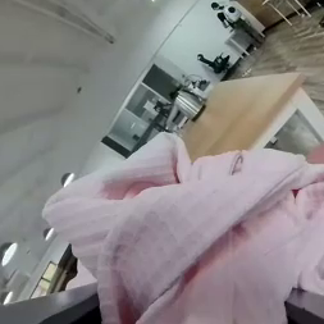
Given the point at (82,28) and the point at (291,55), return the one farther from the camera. the point at (82,28)
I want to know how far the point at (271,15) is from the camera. ~3.50 m
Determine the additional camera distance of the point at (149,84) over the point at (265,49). ~2.02 m
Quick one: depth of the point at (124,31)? ~4.74 m
